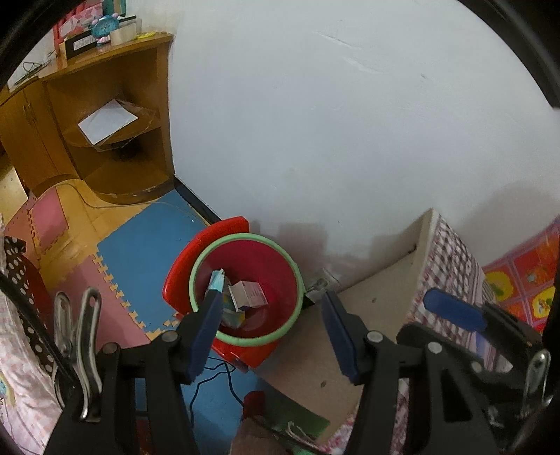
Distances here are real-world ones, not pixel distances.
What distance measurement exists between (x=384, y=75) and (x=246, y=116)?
33.4 cm

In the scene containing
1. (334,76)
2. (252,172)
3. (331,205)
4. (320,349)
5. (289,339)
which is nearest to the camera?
(334,76)

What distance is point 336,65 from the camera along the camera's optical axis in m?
0.257

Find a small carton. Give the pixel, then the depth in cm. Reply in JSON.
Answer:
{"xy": [246, 294], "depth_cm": 56.3}

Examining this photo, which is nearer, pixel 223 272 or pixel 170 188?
pixel 223 272

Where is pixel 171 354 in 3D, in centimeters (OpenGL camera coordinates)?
(-3.8, -4.4, -6.8)

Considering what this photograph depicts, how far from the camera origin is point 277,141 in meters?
0.455

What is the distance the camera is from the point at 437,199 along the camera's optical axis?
29.1 cm

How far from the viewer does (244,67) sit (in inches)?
14.08

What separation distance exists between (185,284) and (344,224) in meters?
0.391

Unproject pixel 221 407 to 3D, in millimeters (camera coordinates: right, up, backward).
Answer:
(-202, -690, -664)

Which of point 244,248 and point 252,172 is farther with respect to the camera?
point 252,172

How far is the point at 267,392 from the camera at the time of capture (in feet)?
2.411

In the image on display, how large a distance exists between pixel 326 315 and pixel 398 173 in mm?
332

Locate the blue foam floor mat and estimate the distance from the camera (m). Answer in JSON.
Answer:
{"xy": [140, 252], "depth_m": 0.857}

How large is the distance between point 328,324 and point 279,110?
0.431 m

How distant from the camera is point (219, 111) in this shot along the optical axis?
0.496 m

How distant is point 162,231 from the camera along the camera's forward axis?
0.928m

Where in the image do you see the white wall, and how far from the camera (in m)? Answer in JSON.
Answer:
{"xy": [350, 139], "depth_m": 0.343}

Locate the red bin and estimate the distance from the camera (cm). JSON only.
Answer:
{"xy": [245, 277], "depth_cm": 63.7}

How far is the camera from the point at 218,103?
47.7 cm
